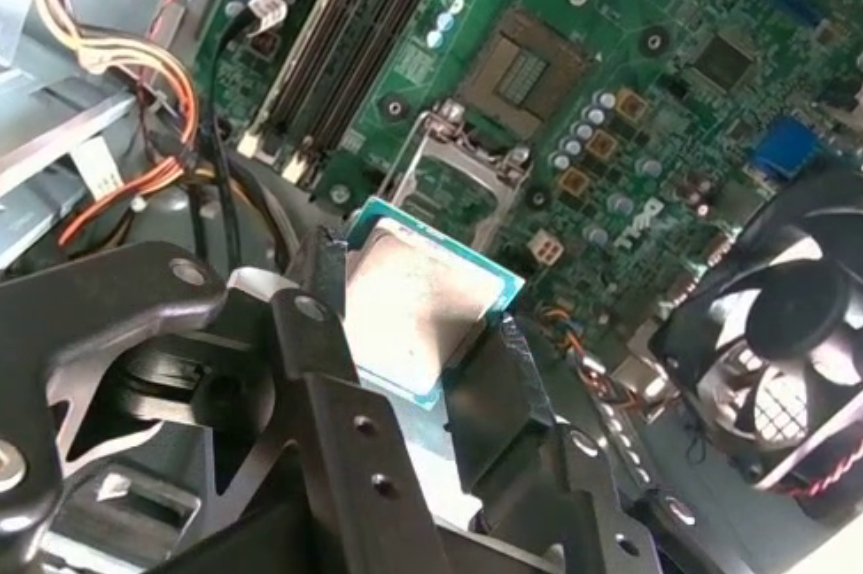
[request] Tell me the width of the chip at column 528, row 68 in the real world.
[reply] Approximately 4.1 centimetres.
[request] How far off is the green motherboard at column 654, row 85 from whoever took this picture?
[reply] Approximately 28.7 centimetres.
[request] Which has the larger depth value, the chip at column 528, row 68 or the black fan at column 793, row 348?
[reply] The chip.
